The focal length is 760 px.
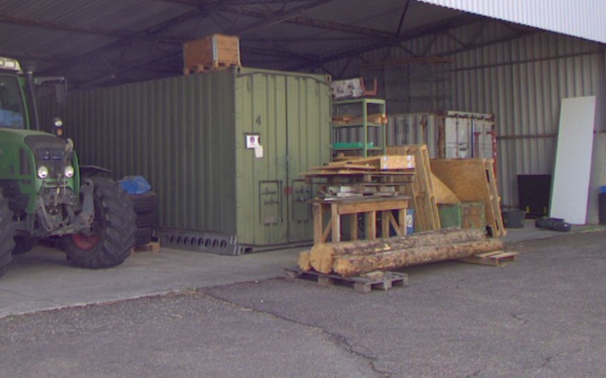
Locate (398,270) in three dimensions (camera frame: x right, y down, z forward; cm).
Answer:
(118, 100, 1049)

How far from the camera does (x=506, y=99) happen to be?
2091 cm

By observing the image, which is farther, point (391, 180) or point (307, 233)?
point (391, 180)

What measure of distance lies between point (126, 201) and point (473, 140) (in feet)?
38.4

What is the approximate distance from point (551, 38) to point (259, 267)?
1262 centimetres

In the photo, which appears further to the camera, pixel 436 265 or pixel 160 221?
pixel 160 221

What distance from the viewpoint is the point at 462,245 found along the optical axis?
10.9 metres

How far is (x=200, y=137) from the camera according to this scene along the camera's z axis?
12487 mm

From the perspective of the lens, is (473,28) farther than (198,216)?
Yes

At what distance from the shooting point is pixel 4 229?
8332 millimetres

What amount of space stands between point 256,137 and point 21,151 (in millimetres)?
4211

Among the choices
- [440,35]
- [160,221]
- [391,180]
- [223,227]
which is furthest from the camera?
[440,35]

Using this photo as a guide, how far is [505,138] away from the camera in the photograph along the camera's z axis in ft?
68.7

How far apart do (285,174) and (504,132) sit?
9669 mm

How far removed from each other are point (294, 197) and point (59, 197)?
485 centimetres

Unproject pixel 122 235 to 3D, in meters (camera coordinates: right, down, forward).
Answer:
(-2.37, 0.61, 9.85)

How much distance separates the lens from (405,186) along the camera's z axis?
1262 cm

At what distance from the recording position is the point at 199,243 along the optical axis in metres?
12.5

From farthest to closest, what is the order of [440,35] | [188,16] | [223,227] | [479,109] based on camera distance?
[440,35]
[479,109]
[188,16]
[223,227]

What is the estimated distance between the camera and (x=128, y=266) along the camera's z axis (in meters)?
10.2

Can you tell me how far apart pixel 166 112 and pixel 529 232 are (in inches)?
286

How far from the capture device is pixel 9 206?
30.9ft

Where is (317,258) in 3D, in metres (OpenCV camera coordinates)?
(0.13, 0.78, 9.15)
